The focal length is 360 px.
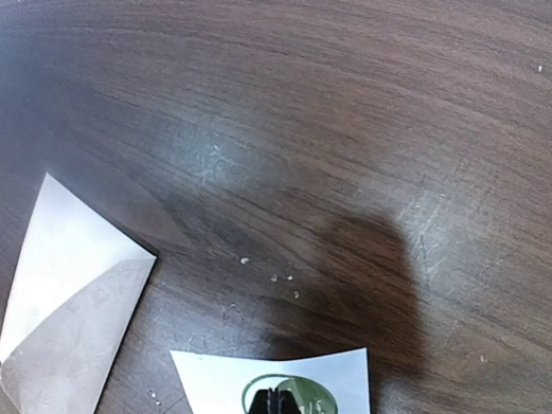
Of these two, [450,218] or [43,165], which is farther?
[43,165]

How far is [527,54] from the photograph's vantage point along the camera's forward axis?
128mm

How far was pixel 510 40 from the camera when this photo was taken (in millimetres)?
131

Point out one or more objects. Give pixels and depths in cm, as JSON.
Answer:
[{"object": "green sticker", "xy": [310, 402], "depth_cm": 10.2}]

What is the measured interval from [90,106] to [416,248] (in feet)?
0.676

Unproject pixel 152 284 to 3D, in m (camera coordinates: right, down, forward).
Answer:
(-0.063, 0.039, 0.172)

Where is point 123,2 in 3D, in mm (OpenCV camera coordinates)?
(-108, -148, 213)

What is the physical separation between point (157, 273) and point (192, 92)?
9.5 cm

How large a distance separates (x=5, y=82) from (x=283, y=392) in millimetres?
350

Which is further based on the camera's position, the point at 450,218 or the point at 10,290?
the point at 10,290

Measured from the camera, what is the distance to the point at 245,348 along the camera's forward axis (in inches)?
5.98

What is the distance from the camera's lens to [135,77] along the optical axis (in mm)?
195

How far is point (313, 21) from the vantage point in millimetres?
164

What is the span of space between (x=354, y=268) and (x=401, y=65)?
9.2cm

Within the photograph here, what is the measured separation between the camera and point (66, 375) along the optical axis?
0.155 m

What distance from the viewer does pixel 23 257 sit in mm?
210

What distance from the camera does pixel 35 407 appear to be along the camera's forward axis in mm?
144

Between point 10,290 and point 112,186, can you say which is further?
point 10,290
